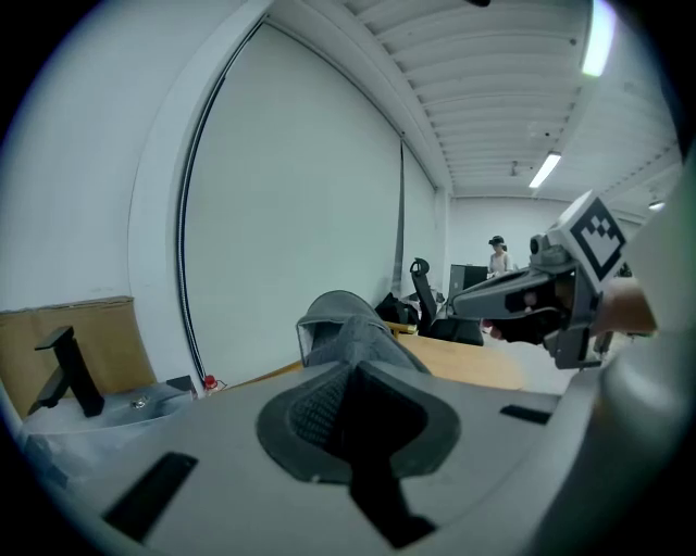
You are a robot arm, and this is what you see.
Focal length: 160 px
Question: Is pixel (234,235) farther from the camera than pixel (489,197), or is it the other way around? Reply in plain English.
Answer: The farther one is pixel (489,197).

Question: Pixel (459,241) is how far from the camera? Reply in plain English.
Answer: 11.4 ft.

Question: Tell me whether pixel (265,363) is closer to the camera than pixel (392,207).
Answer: yes

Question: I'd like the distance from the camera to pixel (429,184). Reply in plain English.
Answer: It's about 8.4 ft away.

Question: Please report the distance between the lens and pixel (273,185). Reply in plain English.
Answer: 2.0 ft, roughly.

